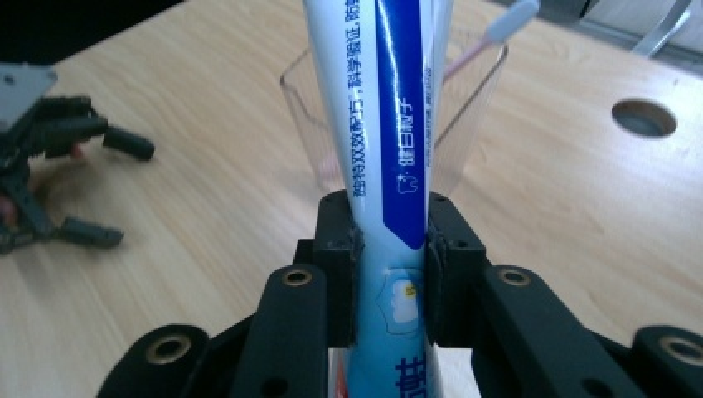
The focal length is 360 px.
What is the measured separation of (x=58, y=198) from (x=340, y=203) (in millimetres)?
352

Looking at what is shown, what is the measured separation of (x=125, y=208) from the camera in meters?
0.314

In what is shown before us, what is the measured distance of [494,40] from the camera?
0.202 m

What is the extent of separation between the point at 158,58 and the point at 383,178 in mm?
464

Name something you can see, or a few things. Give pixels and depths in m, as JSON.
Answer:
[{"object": "toothbrush", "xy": [498, 32], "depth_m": 0.199}]

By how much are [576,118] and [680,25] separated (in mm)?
1492

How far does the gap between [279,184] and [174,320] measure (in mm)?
130

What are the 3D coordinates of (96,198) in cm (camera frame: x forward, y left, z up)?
(32.4, 23.0, 0.0)

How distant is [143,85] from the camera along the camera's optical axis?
412 millimetres

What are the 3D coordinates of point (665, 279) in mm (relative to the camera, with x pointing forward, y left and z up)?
(238, -209, -54)

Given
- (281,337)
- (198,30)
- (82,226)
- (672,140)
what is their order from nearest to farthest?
(281,337), (82,226), (672,140), (198,30)

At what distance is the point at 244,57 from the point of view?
423 millimetres

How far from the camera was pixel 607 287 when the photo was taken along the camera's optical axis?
0.238 metres

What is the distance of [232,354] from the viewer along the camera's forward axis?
0.064 m

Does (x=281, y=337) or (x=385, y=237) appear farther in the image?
(x=385, y=237)

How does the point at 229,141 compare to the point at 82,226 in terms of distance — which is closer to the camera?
the point at 82,226

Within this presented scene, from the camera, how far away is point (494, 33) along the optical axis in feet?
0.658

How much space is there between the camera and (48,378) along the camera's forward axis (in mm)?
240
